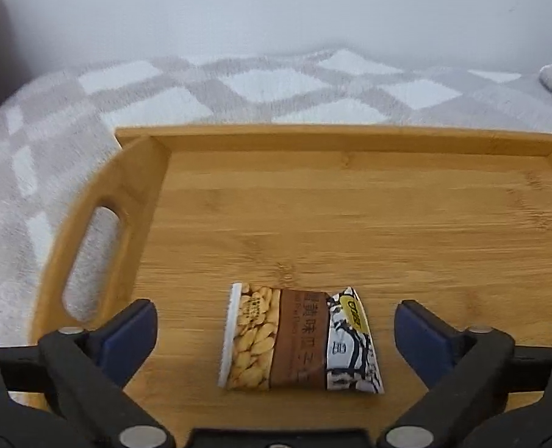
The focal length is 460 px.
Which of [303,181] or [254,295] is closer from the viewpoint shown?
[254,295]

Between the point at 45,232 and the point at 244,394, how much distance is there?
0.180 meters

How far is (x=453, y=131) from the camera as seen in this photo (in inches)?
12.41

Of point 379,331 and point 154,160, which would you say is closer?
point 379,331

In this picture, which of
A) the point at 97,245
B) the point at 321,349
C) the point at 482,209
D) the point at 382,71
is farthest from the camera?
the point at 382,71

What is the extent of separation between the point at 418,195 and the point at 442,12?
1.122 ft

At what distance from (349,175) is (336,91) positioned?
0.164 m

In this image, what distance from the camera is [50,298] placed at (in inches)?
7.55

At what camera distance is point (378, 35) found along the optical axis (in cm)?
52.5

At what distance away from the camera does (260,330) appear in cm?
20.5

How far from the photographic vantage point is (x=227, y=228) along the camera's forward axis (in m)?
0.268

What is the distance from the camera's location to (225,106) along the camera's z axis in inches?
15.70

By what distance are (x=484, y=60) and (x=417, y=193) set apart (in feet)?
1.206

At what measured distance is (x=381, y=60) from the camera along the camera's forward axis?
0.548 m

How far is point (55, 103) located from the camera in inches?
17.01

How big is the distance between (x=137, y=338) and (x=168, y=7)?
489mm

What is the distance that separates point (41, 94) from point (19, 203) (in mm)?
226

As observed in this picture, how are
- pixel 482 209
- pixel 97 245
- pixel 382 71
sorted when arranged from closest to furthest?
pixel 97 245
pixel 482 209
pixel 382 71

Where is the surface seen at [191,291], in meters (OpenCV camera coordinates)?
(-0.044, 0.035, 0.235)

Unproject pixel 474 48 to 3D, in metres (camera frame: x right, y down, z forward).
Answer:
(0.262, -0.228, 0.525)

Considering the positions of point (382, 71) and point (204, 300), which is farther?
point (382, 71)

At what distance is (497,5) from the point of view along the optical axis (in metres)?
0.481

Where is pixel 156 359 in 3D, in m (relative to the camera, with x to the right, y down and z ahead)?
(-0.057, 0.065, 0.205)
